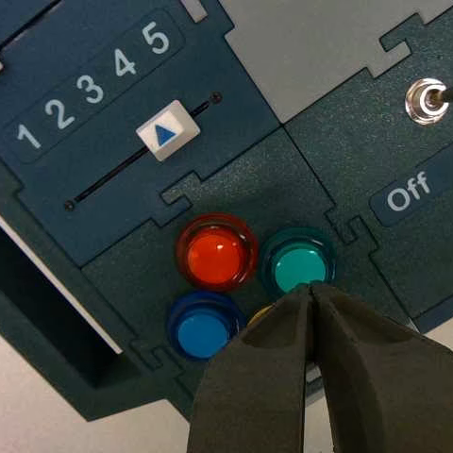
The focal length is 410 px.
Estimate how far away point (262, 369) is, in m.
0.078
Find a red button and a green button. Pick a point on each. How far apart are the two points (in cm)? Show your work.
Red button: at (215, 247), depth ≈ 15.3 cm
Green button: at (299, 263), depth ≈ 15.6 cm
Offset across the image ≈ 3.2 cm
Depth offset = 15.6 - 15.3 = 0.3 cm
Total distance = sqrt(offset across the image^2 + depth offset^2) = sqrt(3.2^2 + 0.3^2) = 3.2 cm
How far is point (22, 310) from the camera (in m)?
0.167
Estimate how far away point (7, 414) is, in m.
0.277
